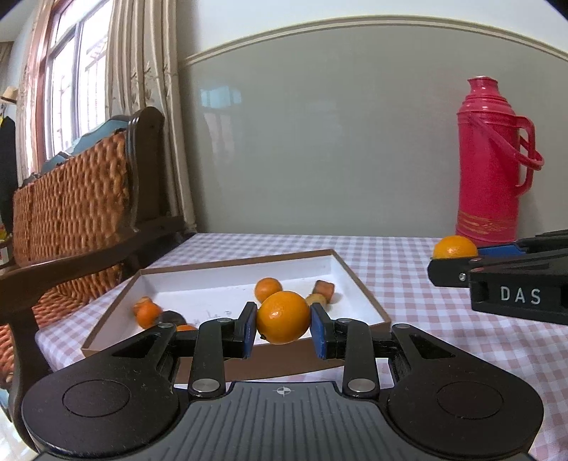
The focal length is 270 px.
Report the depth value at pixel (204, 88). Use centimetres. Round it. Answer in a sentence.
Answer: It's about 66 cm away.
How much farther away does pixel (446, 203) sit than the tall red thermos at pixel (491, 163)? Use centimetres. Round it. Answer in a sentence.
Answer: Pixel (446, 203) is 18 cm farther back.
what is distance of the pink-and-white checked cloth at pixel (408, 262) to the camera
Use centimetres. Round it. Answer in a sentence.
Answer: The pink-and-white checked cloth at pixel (408, 262) sits about 45 cm away.
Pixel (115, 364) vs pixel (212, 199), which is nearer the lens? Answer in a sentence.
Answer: Pixel (115, 364) is closest.
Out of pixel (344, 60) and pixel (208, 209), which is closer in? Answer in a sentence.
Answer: Pixel (344, 60) is closest.
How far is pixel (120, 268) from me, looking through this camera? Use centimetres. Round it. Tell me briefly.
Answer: Depth: 60 cm.
